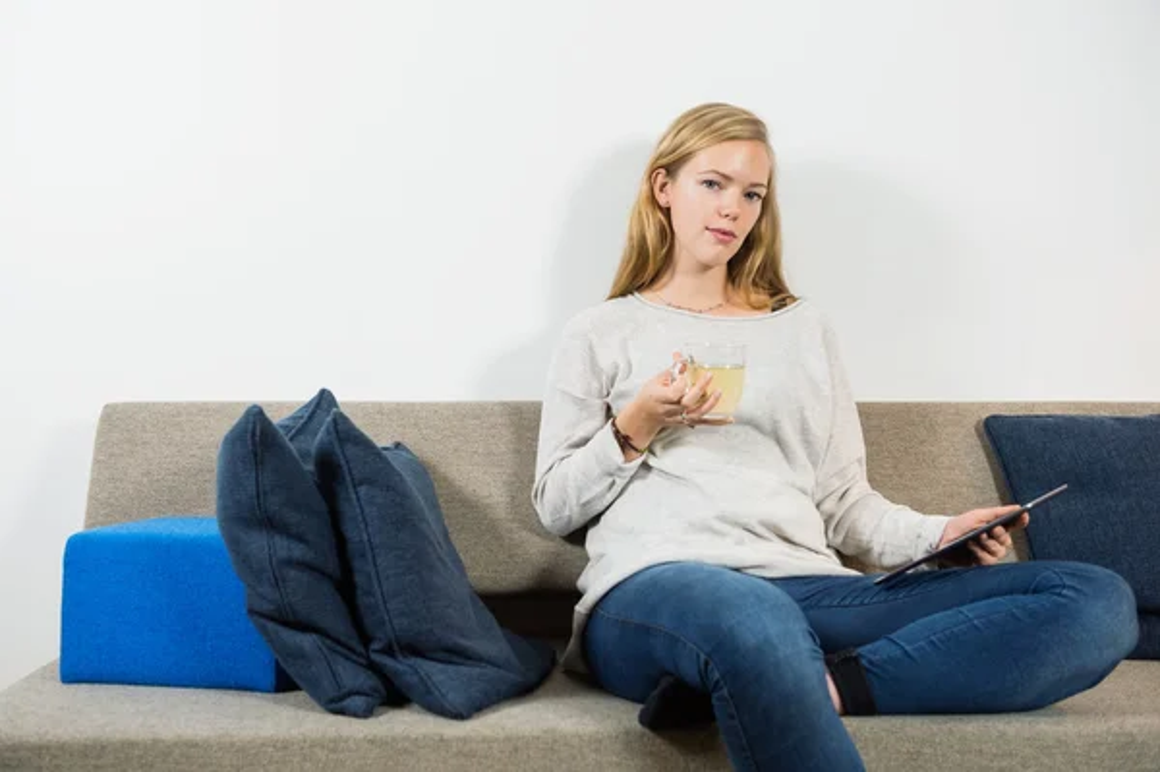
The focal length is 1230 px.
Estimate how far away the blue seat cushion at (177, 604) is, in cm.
181.3
